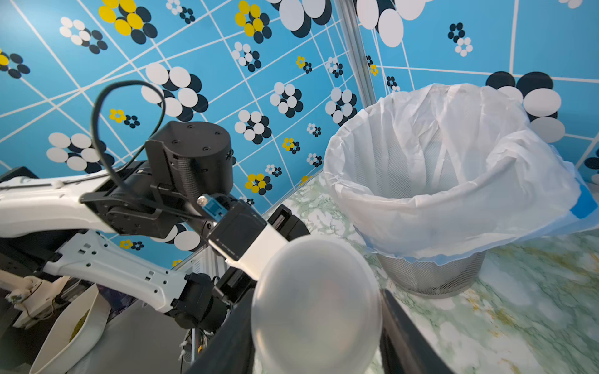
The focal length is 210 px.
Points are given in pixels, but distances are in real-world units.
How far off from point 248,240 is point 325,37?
699 millimetres

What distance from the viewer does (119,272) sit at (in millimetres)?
371

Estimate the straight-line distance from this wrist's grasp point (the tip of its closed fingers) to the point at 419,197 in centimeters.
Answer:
14.5

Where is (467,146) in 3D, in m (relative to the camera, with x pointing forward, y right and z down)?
(0.321, 0.239, -0.051)

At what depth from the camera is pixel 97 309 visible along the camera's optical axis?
0.658 metres

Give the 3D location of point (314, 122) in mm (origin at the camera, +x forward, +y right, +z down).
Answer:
(754, 12, -203)

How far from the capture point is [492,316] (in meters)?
0.325

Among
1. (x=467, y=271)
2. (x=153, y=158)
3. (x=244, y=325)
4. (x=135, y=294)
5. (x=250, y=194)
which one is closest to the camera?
(x=244, y=325)

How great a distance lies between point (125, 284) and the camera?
37.5cm

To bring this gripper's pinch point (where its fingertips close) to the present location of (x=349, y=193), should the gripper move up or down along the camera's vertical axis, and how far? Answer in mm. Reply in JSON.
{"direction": "up", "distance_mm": 40}

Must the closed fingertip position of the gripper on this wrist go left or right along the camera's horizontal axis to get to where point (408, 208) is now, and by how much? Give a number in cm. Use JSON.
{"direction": "right", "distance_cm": 8.9}

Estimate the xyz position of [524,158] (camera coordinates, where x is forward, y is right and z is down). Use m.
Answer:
(0.183, 0.186, -0.020)

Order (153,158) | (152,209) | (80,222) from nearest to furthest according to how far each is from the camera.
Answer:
(153,158)
(152,209)
(80,222)

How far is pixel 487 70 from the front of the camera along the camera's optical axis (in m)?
0.449

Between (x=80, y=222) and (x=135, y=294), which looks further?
(x=135, y=294)

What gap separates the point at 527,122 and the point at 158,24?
0.700 meters

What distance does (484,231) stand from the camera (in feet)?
0.634

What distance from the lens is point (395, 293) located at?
400 millimetres

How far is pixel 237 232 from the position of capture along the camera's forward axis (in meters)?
0.135

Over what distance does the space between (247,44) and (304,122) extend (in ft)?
0.906

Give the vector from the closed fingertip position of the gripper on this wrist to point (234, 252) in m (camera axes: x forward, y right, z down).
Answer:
(0.036, -0.049, -0.009)

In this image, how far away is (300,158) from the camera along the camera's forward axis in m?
0.787

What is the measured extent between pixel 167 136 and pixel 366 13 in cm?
65.8

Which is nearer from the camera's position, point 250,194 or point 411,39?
point 411,39

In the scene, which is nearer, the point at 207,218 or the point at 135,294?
the point at 207,218

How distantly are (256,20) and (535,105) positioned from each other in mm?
670

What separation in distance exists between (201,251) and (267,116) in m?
0.488
